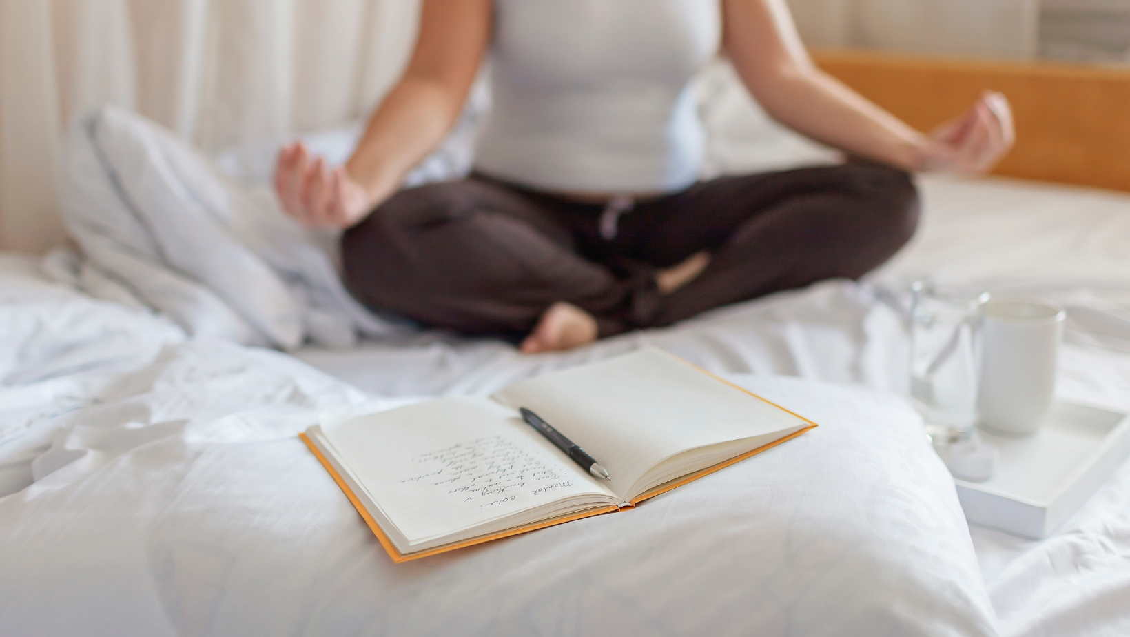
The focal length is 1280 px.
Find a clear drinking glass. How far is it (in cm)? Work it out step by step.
Position in the image: (946, 358)
Opposite edges: (944, 285), (947, 442)
Size in the image = sqrt((947 - 944)**2 + (442 - 285)**2) = 157 px
Actual size ~ 11.9 cm
Depth = focal length * actual size / size in the image = 1280 * 11.9 / 157 = 97.0 cm
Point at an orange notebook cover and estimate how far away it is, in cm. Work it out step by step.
Position in the image: (561, 520)
Opposite edges: (371, 524), (814, 425)
Size in the image = sqrt((814 - 371)**2 + (524 - 425)**2) = 454 px
Actual size ~ 26.5 cm
Depth = focal length * actual size / size in the image = 1280 * 26.5 / 454 = 74.7 cm
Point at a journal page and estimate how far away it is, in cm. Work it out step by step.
Position in the image: (645, 413)
Opposite edges: (492, 397), (808, 422)
Size in the image = sqrt((808 - 492)**2 + (422 - 397)**2) = 317 px
Actual size ~ 21.4 cm
Depth = focal length * actual size / size in the image = 1280 * 21.4 / 317 = 86.4 cm
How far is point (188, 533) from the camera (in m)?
0.78
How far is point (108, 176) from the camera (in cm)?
137.2
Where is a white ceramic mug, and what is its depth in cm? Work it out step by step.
Position in the image: (1018, 363)
Opposite edges: (1009, 433), (1027, 299)
Size in the image = sqrt((1027 - 1009)**2 + (433 - 299)**2) = 135 px
Actual size ~ 10.4 cm
Depth = focal length * actual size / size in the image = 1280 * 10.4 / 135 = 98.6 cm
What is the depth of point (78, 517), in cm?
80.1
